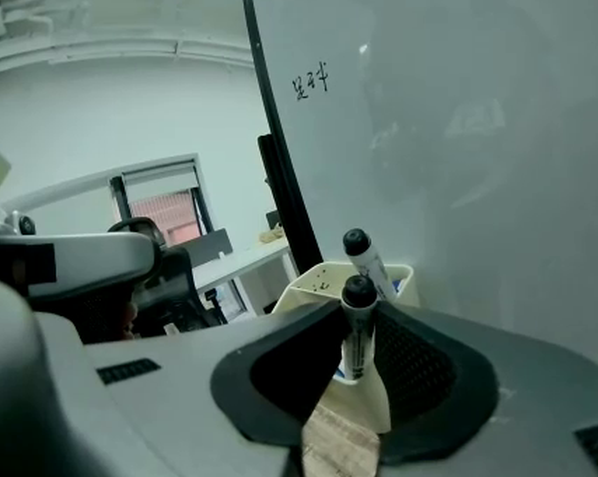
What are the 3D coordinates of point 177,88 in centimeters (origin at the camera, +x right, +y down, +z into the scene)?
(-136.0, -144.8, 183.0)

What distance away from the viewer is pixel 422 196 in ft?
0.46

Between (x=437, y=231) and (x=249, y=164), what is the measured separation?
2424 mm

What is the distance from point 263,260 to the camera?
67.73 inches

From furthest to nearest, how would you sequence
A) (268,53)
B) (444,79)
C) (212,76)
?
(212,76), (268,53), (444,79)

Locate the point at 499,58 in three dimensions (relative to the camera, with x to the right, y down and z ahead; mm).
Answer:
(113, -107, 59)

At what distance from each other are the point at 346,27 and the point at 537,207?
0.675ft

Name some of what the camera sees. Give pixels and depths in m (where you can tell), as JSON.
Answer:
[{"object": "whiteboard marker", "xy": [355, 343]}, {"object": "holder", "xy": [306, 279], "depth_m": 0.236}]

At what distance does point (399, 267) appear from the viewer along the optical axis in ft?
0.58

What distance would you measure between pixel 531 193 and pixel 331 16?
21.9cm

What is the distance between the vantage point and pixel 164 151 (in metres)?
1.87

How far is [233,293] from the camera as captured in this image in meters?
2.45

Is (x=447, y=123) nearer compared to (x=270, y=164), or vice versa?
(x=447, y=123)

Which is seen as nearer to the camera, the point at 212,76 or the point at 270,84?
the point at 270,84

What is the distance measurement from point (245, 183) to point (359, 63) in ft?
7.58

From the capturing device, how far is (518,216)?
0.09 m

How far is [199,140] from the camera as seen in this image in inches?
80.10

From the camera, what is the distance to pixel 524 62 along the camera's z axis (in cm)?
4.9
